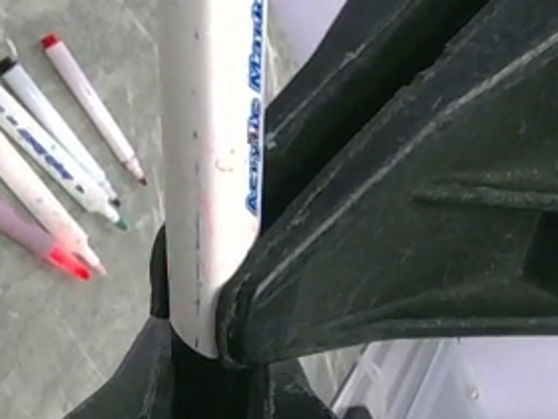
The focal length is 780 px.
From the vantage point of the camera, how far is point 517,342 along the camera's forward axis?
0.68m

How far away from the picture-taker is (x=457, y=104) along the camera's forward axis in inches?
4.37

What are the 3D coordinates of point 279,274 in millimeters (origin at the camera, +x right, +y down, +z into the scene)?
(0, 9, 103)

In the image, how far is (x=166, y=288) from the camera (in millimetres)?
117

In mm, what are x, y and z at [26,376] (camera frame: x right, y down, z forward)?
(-106, 70, 321)

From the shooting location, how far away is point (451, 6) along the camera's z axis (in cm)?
13.4

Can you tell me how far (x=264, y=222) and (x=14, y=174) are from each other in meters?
0.24

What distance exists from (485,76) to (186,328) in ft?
0.18

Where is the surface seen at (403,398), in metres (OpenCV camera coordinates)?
(0.094, 0.142, 0.586)

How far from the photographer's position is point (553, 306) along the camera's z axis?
0.465 ft

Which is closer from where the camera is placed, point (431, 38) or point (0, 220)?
point (431, 38)

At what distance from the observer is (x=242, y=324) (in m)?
0.10

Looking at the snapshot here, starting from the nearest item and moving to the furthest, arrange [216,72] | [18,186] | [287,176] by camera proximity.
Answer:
1. [216,72]
2. [287,176]
3. [18,186]

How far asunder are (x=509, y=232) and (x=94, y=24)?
0.33 m

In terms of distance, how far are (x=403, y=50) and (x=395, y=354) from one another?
49.0 cm

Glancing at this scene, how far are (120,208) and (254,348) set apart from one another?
30.0 cm

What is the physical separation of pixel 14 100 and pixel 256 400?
0.943 ft

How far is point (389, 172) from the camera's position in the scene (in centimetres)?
10.8

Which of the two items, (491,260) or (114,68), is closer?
(491,260)

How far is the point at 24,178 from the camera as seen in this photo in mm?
336

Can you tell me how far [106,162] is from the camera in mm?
393

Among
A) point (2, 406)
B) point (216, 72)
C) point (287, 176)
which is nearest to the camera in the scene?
point (216, 72)

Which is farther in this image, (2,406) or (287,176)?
(2,406)
